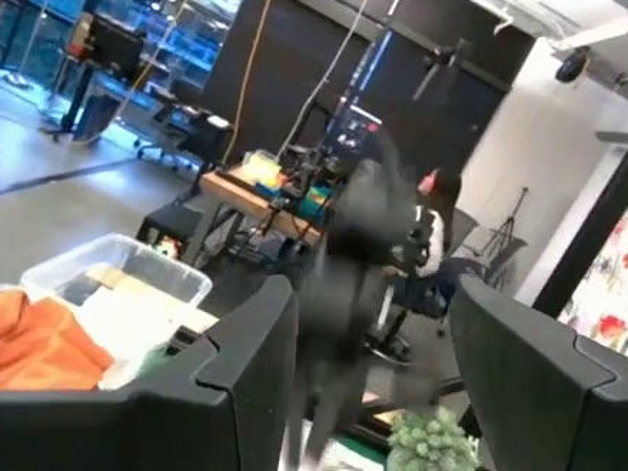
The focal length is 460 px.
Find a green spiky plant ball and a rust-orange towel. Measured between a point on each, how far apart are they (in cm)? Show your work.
Green spiky plant ball: at (431, 444), depth: about 78.6 cm
Rust-orange towel: at (15, 344), depth: about 43.7 cm
Difference in the image plane: about 54.3 cm
Depth difference = 78.6 - 43.7 = 34.9 cm
Straight-line distance = sqrt(difference in the image plane^2 + depth difference^2) = sqrt(54.3^2 + 34.9^2) = 64.5 cm
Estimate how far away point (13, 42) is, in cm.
396.9
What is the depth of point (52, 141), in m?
3.688
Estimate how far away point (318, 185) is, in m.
2.411
